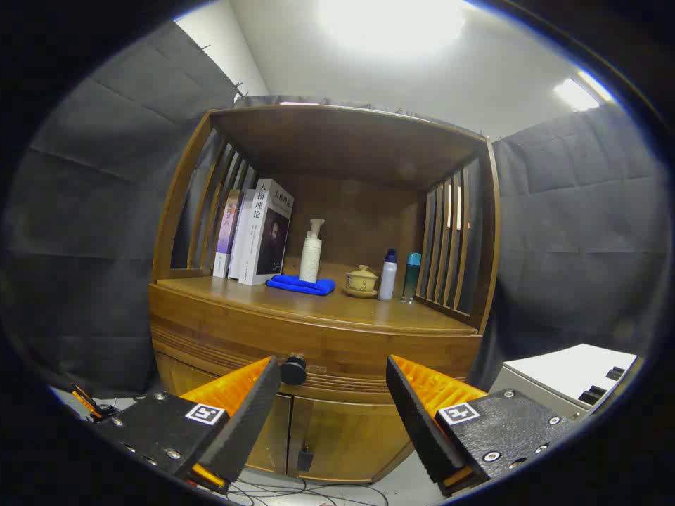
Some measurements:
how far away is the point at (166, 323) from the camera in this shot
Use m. 0.26 m
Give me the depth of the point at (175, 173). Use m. 0.29 m
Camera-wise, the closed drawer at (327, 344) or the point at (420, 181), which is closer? the closed drawer at (327, 344)
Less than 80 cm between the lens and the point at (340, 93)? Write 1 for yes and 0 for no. 0
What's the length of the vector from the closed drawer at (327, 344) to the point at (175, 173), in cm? 39 cm
